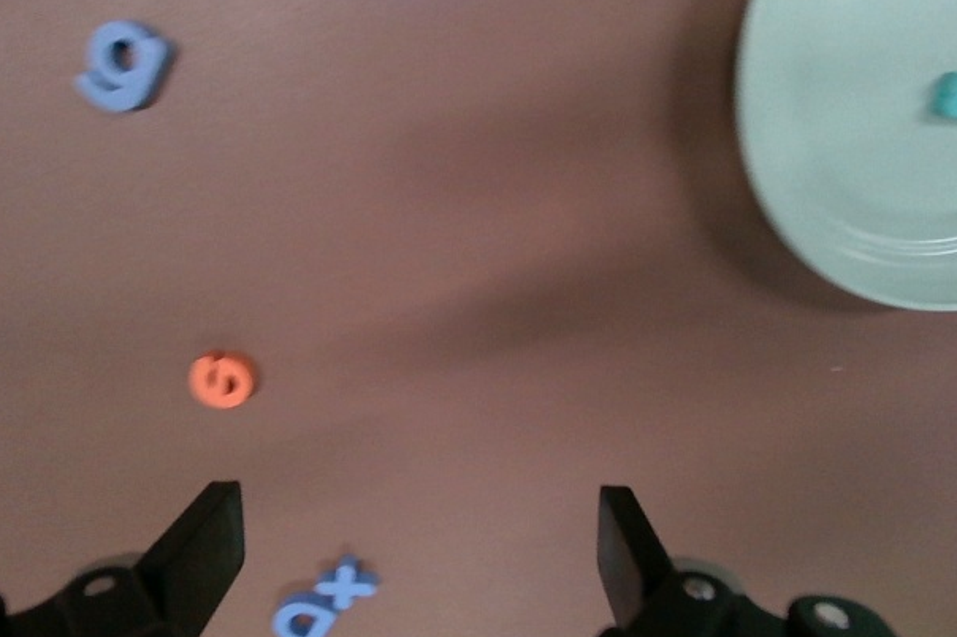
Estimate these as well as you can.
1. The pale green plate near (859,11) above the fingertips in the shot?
yes
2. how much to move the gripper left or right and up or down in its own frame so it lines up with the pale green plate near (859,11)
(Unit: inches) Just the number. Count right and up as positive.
[+6.2, +5.9]
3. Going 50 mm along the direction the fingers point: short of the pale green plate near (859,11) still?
yes
